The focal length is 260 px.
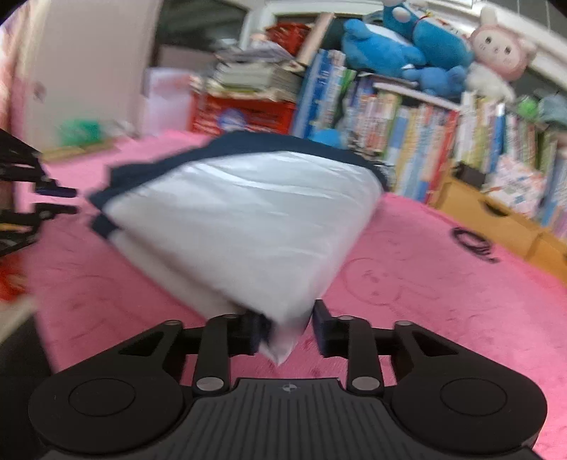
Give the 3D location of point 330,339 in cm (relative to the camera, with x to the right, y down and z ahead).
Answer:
(1.4, 3.4, 8.9)

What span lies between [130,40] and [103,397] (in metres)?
0.761

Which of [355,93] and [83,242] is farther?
[355,93]

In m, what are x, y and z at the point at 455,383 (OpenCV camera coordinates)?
(0.042, 0.035, 0.051)

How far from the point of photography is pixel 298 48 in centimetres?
52.3

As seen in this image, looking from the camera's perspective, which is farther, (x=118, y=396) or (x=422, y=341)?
(x=422, y=341)

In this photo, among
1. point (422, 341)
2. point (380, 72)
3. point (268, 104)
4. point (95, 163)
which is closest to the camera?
point (422, 341)

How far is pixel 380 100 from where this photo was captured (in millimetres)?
508

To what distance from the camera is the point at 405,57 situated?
0.441 metres

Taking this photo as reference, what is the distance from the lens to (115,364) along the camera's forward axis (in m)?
0.056

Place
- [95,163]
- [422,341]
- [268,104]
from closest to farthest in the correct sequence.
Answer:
[422,341] → [95,163] → [268,104]

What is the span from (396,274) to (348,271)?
2.34 inches

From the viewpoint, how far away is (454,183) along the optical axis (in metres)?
0.468

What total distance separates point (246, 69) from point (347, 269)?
0.541 m

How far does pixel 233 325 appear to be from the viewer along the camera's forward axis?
0.306 feet

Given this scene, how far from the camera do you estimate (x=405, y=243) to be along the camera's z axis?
0.345 metres

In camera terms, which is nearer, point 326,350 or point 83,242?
point 326,350

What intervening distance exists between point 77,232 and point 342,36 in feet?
2.169

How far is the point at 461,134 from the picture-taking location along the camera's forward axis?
0.472 m

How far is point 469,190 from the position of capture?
17.87 inches

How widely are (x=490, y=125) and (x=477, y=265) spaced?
355mm

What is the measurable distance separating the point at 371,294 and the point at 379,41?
53.3 centimetres

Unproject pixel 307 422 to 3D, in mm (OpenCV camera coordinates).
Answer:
(4, 37, 46)
